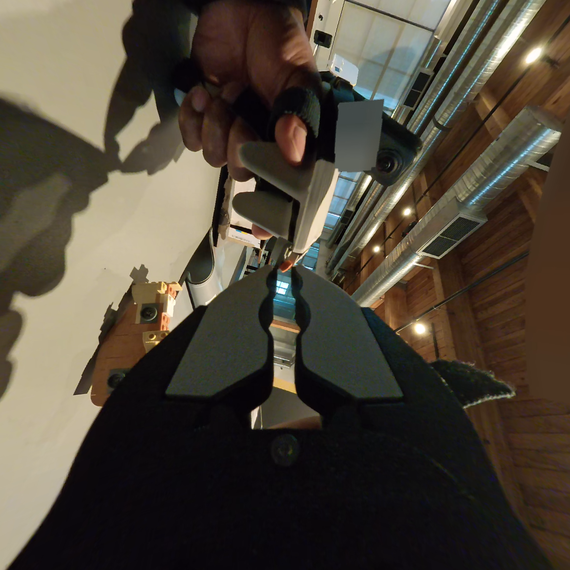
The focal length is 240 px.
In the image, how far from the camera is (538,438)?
6.736ft

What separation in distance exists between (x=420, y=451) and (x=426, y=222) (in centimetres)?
357.0

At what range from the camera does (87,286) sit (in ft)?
0.490

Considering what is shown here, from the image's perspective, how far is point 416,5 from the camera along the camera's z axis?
4.425 m

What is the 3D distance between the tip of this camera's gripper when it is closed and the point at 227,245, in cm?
38.0

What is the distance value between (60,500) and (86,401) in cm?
17.8

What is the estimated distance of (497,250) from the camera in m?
2.911

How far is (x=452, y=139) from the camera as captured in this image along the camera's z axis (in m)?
4.145

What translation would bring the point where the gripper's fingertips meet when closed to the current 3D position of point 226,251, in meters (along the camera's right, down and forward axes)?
(-0.123, -0.061, 0.356)

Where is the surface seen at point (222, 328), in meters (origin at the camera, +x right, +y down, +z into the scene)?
(-0.022, 0.015, 0.085)

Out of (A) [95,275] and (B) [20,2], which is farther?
(A) [95,275]

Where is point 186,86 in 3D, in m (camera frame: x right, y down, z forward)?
(-0.070, -0.141, 0.169)

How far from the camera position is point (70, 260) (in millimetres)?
131

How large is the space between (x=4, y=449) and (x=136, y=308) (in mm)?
98

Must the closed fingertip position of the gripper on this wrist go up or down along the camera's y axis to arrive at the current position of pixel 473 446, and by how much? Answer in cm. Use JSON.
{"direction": "down", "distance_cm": 4.6}

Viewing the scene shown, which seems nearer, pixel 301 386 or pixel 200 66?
pixel 301 386

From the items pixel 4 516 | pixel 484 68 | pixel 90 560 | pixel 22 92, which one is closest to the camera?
pixel 90 560

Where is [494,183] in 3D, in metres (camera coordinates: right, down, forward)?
(2.009, -0.980, 2.297)

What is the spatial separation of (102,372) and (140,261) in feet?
0.287

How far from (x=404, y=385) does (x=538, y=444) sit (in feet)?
10.456

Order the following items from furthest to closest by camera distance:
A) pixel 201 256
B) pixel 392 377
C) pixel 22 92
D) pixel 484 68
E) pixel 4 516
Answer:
pixel 484 68 > pixel 201 256 > pixel 4 516 > pixel 22 92 > pixel 392 377

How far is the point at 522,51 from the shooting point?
3.180 meters

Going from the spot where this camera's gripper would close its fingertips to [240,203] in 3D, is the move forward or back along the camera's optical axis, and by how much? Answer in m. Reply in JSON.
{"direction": "forward", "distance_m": 0.034}

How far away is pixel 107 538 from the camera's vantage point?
0.039 metres

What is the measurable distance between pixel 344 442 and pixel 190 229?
283mm

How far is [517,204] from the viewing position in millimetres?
2812

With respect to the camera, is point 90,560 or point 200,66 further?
point 200,66
